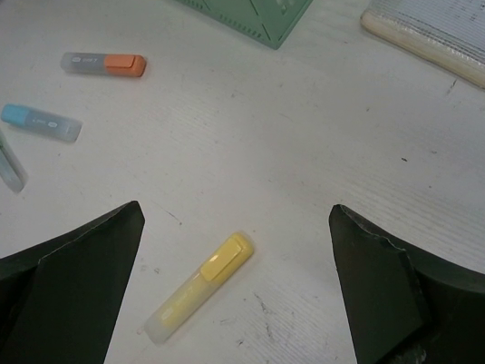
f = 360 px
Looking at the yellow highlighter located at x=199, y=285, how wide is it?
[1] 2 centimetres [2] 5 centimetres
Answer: [1] 2 centimetres
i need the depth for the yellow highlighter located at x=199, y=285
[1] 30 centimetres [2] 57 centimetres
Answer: [1] 30 centimetres
